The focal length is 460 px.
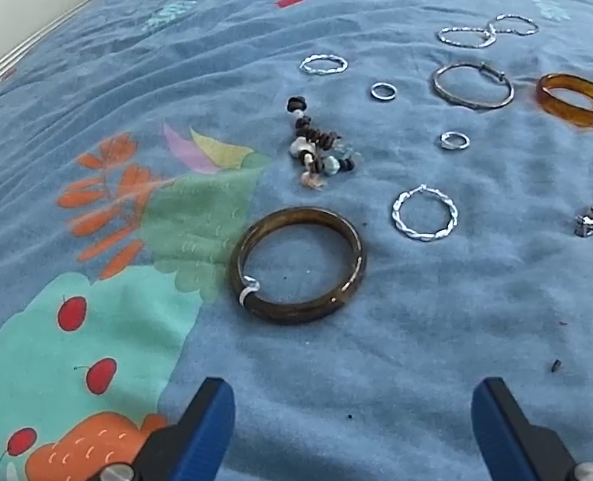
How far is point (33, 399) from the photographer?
21.6 cm

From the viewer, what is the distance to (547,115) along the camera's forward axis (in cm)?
30.9

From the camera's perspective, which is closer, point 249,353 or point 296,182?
point 249,353

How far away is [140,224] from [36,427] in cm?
14.6

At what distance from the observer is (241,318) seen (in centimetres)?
23.4

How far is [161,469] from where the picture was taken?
77mm

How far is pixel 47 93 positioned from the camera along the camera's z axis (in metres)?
0.49

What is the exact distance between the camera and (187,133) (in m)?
0.35

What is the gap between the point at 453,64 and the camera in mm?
375

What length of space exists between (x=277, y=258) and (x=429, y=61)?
0.823 ft

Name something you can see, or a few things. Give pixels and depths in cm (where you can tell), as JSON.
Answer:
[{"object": "dark brown bangle", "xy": [298, 264]}, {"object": "blue bedspread", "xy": [361, 359], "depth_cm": 20.8}, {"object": "twisted silver hoop", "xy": [424, 212]}, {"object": "thin silver bangle", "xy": [472, 86]}, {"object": "bead bracelet", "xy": [320, 148]}, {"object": "amber bangle", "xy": [578, 101]}]

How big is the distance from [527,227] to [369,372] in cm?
13.1

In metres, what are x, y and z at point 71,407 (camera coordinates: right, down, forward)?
(-0.122, 0.086, 0.211)

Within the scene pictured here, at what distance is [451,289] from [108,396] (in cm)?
18.8

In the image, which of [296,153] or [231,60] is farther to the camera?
[231,60]

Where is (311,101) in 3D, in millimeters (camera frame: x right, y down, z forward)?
(10, -112, 355)

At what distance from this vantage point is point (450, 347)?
20.3 centimetres

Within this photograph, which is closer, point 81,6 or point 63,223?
point 63,223
